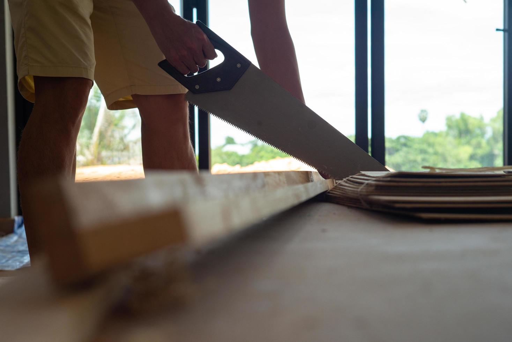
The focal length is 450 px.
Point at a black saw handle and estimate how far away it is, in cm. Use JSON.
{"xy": [214, 73], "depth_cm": 97.1}
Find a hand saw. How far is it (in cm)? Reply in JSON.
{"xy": [270, 113], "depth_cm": 95.6}
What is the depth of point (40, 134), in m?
0.789
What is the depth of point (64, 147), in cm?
80.7
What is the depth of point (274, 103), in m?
0.951
